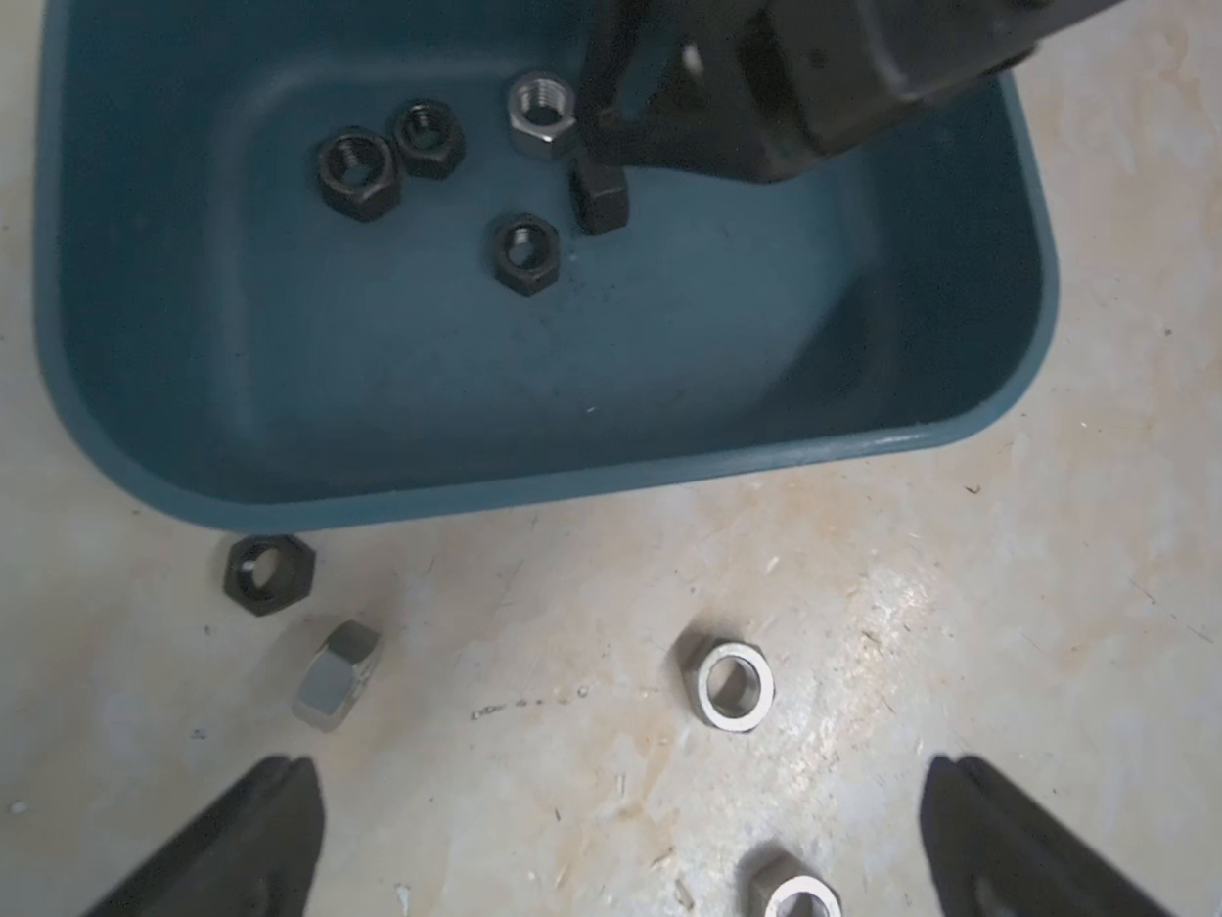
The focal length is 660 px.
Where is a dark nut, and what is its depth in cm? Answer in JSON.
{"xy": [523, 235], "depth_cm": 21.3}
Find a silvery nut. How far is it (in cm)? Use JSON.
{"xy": [340, 667], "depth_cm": 16.7}
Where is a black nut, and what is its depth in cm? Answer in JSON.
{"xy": [269, 561], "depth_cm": 18.8}
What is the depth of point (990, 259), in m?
0.183
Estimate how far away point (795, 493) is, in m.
0.217
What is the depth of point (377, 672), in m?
0.189
